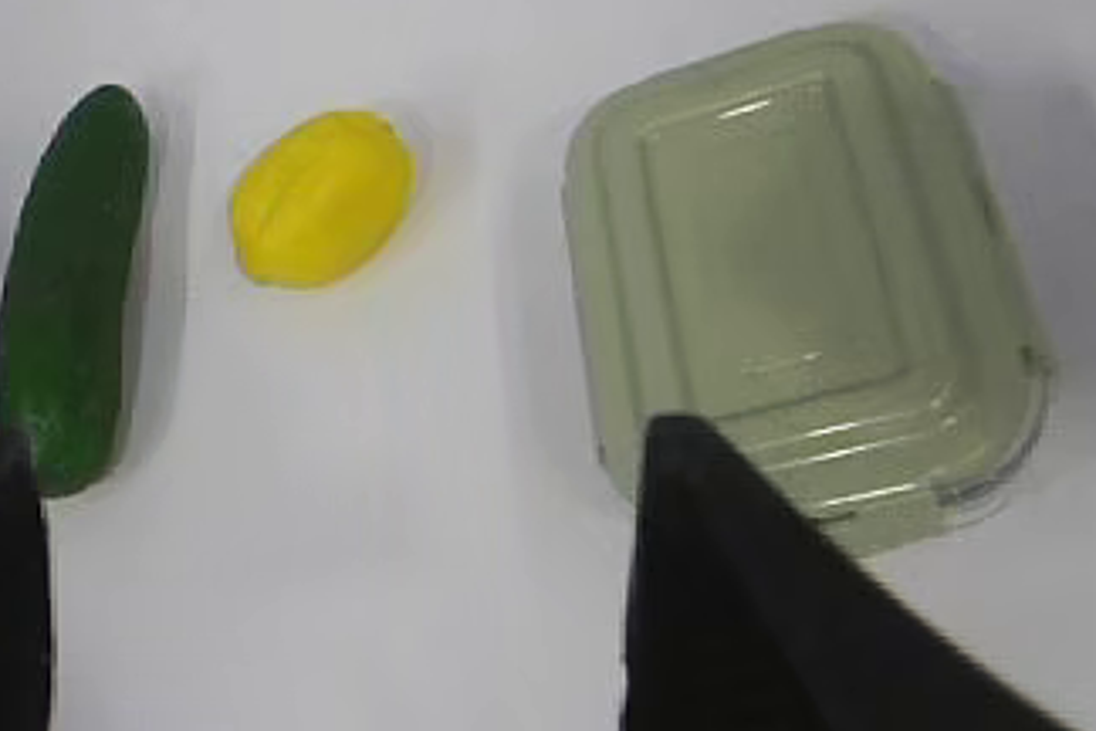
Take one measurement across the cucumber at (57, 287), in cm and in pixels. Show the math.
Real size ≈ 4.6 cm
Edge pixels: (5, 283), (136, 295)
Size in pixels = √((136 − 5)² + (295 − 283)²) = 132 px
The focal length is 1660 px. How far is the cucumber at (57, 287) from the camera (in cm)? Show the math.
Distance = focal length × real size / size in pixels = 1660 × 4.6 / 132 = 57.8 cm
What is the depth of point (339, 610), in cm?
47.7
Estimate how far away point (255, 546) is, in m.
0.50
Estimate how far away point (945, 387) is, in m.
0.37
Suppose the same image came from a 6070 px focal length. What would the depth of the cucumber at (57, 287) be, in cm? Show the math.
Distance = focal length × real size / size in pixels = 6070 × 4.6 / 132 = 211.5 cm
